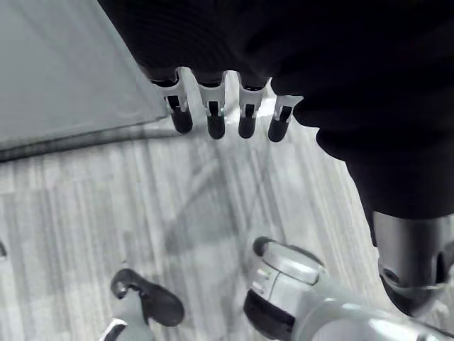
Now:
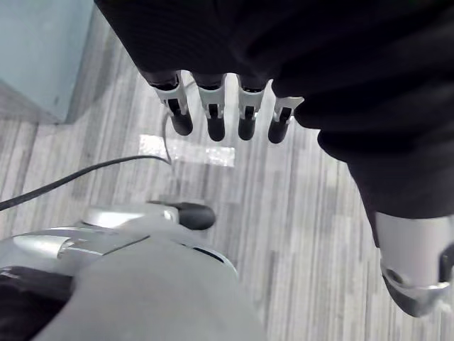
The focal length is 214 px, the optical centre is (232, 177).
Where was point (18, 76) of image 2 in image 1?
hidden
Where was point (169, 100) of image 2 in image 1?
on the gripper
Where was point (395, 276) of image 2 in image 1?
on the gripper
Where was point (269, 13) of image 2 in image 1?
on the gripper
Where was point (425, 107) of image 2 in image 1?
on the gripper
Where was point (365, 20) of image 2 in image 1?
on the gripper
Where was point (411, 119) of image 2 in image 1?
on the gripper
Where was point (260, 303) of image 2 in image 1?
hidden
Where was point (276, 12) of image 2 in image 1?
on the gripper
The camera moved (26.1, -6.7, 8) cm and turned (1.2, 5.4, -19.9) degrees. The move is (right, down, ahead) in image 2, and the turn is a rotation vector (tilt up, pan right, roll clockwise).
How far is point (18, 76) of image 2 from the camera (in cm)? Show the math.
Match in image 1: hidden, so can't triangulate
Estimated depth ≈ 38.3 cm
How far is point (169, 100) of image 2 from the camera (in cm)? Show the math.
Match in image 1: it moves with the camera, so can't triangulate
Estimated depth ≈ 13.7 cm
